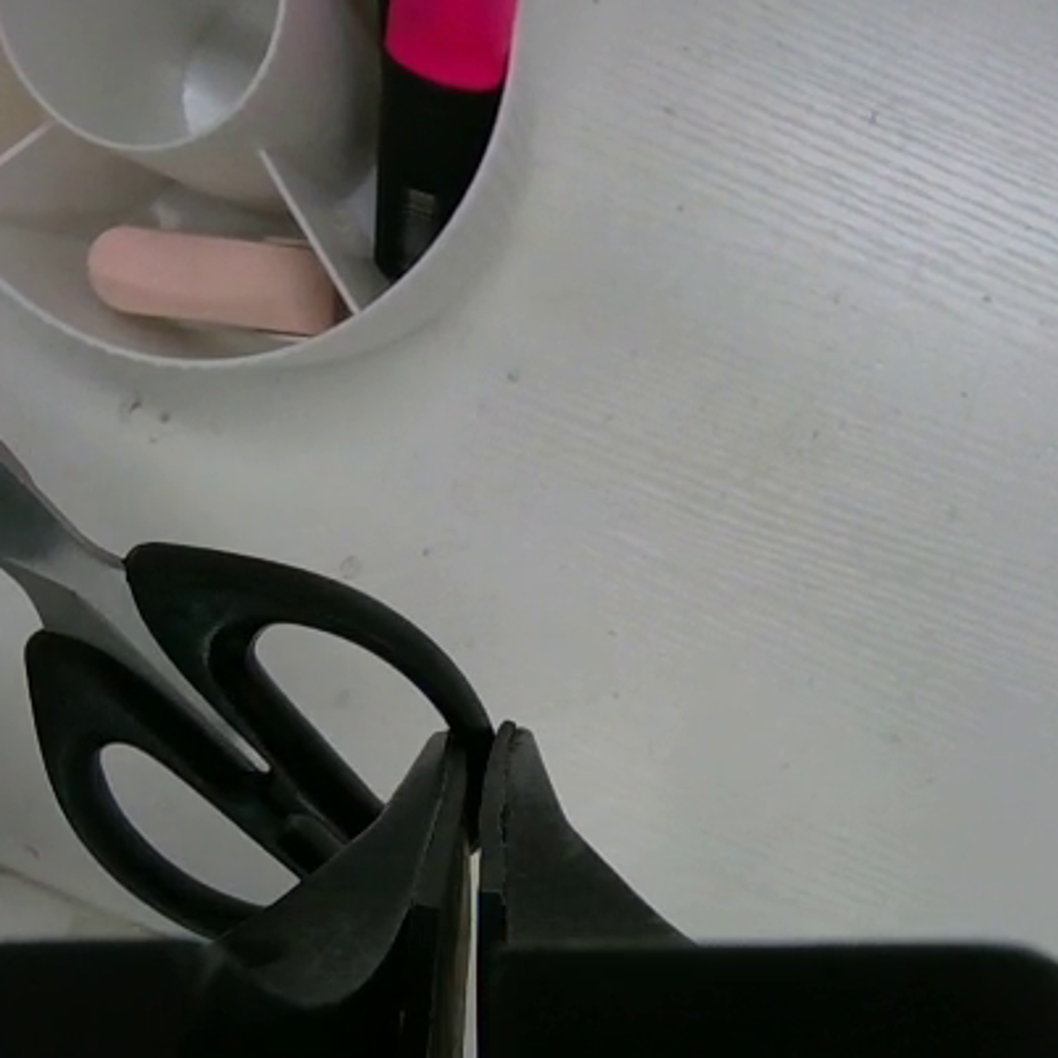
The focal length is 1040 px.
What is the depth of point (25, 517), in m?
0.13
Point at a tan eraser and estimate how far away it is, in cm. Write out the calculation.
Position in the image: (206, 280)
Opposite edges: (208, 321), (218, 238)
Apparent size = √((218 - 208)² + (321 - 238)²) = 84 px
Real size ≈ 2.1 cm
Depth = focal length × real size / apparent size = 1040 × 2.1 / 84 = 26.0 cm
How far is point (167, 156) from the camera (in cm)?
21.5
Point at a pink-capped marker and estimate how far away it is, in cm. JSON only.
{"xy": [446, 25], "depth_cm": 21.2}
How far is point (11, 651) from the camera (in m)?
0.37
